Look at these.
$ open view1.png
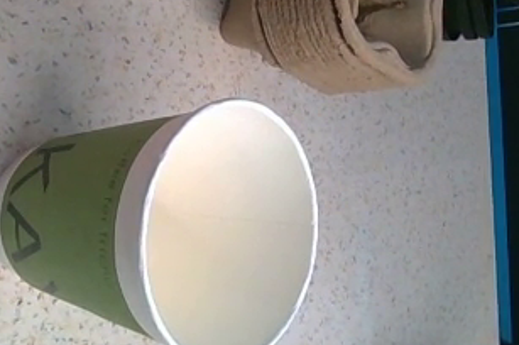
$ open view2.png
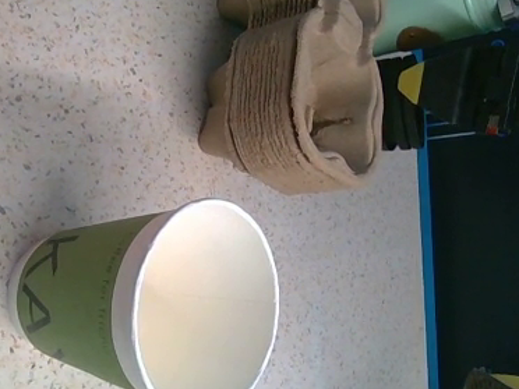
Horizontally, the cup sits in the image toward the left.
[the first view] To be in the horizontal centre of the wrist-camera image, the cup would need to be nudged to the right.
